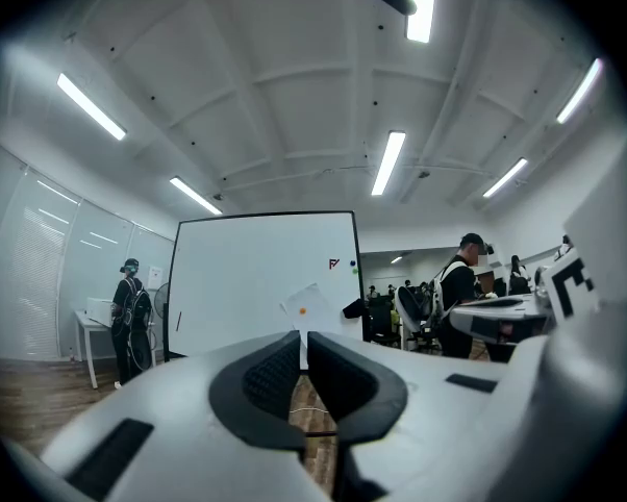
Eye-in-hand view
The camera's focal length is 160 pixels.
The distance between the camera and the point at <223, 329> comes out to 2.5 ft.
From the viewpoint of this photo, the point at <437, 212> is 13.6 ft away.
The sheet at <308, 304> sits 2.7 ft from the camera.
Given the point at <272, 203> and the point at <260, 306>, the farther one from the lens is the point at <272, 203>.
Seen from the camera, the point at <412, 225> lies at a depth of 13.8 ft.
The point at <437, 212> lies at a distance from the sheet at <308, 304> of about 17.6 ft.
